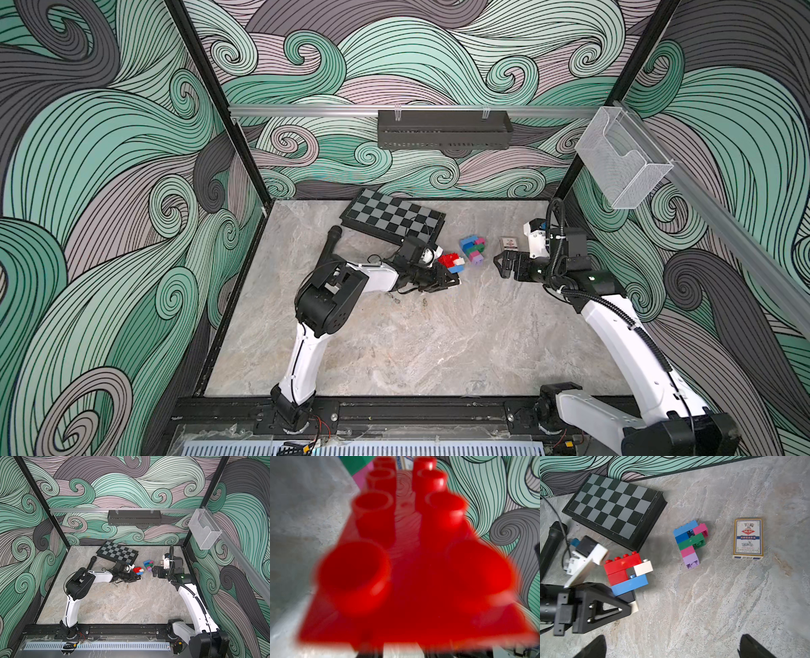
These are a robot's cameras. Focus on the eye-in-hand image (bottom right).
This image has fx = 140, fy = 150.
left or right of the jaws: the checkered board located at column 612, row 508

left

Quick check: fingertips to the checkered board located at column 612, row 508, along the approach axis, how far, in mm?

385

